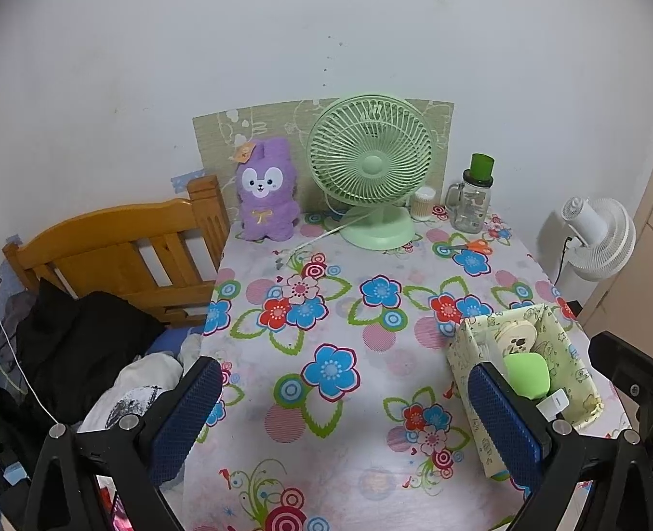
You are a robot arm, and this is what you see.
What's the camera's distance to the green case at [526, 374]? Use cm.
33 cm
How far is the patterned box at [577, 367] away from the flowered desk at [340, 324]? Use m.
0.38 m
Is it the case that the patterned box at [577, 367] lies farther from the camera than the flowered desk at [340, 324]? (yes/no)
no
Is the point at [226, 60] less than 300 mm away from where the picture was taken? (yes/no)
no
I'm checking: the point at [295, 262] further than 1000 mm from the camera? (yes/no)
no
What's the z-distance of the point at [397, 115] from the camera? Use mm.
402 mm
